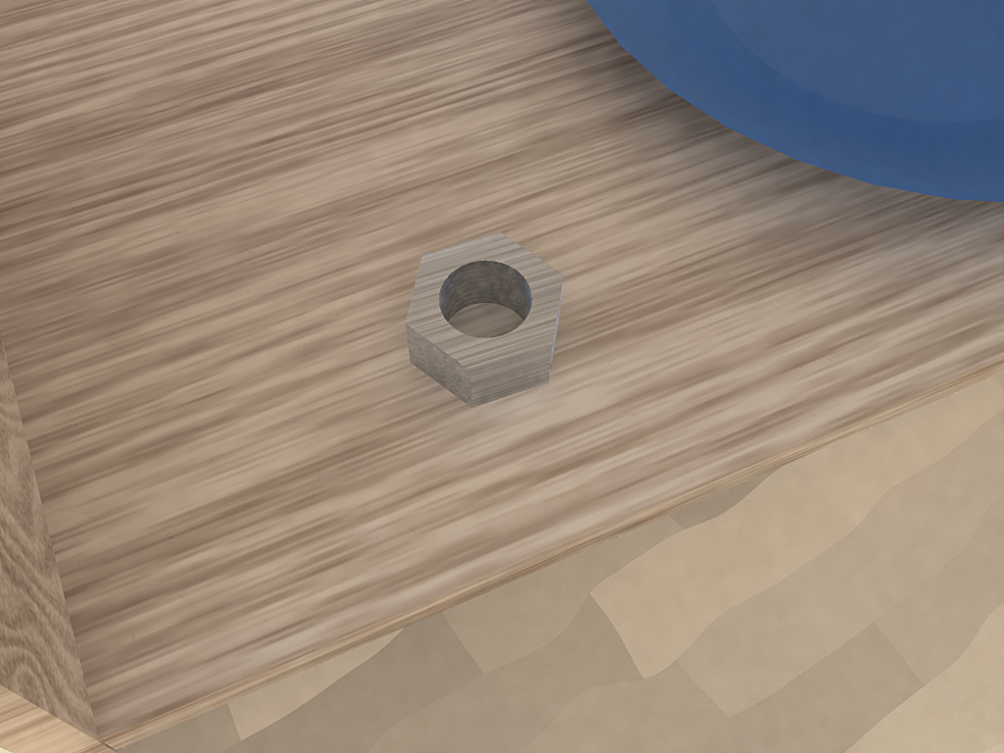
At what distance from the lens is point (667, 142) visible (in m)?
0.273

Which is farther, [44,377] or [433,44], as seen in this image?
[433,44]

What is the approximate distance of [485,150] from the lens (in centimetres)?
27.1

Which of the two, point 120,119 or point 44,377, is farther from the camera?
point 120,119

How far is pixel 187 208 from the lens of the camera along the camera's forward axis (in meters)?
0.261

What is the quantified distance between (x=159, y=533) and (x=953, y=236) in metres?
0.200

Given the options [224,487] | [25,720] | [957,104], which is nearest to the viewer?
[25,720]

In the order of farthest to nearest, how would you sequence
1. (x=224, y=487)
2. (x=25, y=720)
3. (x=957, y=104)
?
1. (x=957, y=104)
2. (x=224, y=487)
3. (x=25, y=720)

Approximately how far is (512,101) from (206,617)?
0.507 ft

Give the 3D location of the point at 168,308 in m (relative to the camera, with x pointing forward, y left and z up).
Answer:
(0.246, 0.079, 0.016)

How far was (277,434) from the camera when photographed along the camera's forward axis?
0.754 feet

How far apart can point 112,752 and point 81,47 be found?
19.0 centimetres

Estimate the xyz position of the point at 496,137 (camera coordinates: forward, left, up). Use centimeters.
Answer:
(27.4, 0.1, 6.3)

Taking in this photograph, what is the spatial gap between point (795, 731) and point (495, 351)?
3.88 inches

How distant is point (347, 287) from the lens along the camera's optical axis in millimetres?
249

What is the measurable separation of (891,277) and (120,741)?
0.200 m

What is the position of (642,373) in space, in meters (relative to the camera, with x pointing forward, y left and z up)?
(0.238, -0.032, 0.001)

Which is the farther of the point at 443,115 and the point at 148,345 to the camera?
the point at 443,115

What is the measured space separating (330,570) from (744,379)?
0.101m

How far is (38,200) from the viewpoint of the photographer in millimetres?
262

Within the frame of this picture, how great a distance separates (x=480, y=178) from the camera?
26.7 cm

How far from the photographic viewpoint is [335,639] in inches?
8.17

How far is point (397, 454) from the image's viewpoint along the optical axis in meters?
0.228
